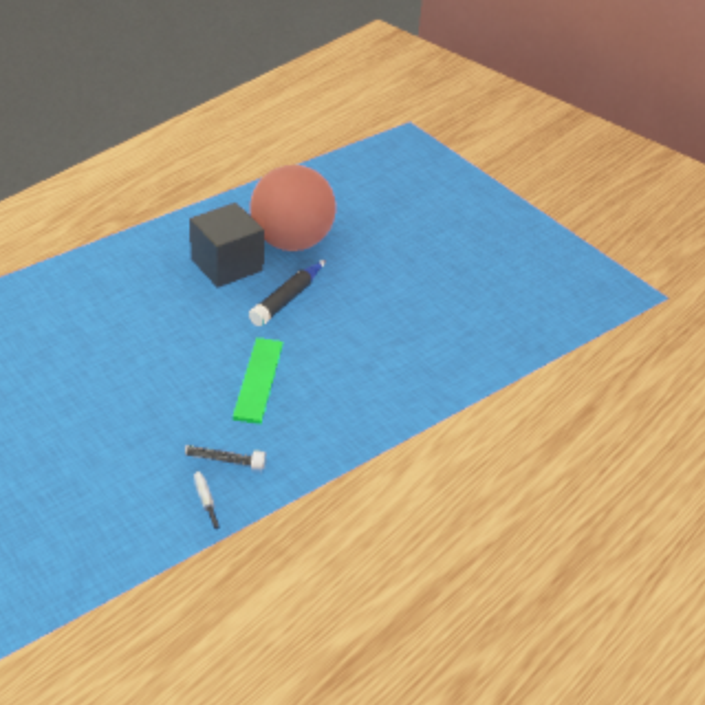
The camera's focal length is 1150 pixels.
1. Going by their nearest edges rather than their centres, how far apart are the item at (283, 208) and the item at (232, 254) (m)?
roughly 0.006 metres
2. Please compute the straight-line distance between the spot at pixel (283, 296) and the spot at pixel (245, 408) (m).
roughly 0.117 metres
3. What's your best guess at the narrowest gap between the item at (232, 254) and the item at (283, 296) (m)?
roughly 0.029 metres
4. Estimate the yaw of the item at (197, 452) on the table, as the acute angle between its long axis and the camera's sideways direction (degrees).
roughly 9°
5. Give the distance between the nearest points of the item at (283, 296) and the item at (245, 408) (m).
roughly 0.015 metres
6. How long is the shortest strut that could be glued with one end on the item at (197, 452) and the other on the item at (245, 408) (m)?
roughly 0.034 metres
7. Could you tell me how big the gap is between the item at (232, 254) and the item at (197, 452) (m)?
roughly 0.177 metres
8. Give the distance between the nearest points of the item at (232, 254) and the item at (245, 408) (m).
roughly 0.070 metres
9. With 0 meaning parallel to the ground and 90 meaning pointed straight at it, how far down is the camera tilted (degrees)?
roughly 43°
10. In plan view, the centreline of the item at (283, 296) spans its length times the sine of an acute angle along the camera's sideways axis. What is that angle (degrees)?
roughly 31°
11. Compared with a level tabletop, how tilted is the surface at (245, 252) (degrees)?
roughly 90°
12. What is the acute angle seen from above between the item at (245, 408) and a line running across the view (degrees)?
roughly 82°
